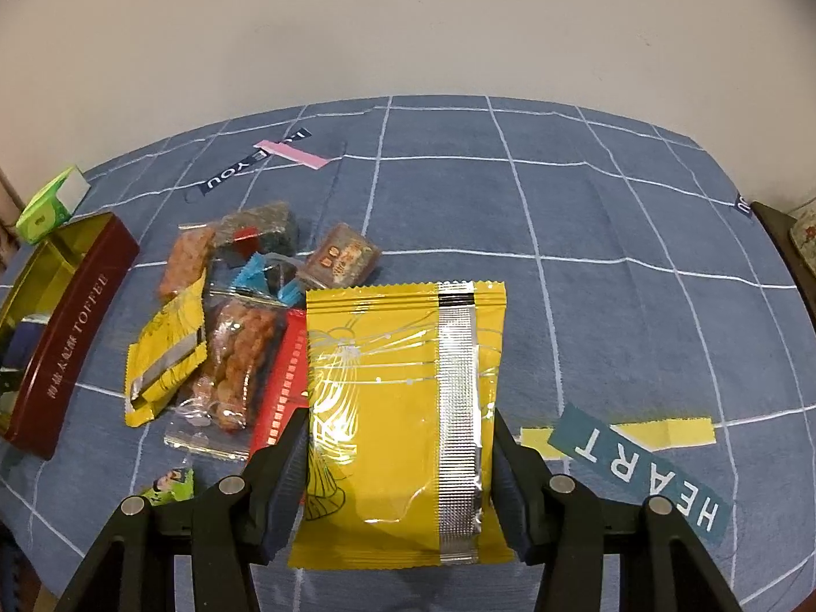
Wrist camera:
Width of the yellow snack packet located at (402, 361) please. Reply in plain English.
Looks like 5.4 cm.
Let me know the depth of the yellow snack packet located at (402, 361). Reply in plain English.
It's roughly 10.7 cm from the lens.
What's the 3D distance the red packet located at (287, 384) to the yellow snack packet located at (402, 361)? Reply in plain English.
I'd say 9.4 cm.
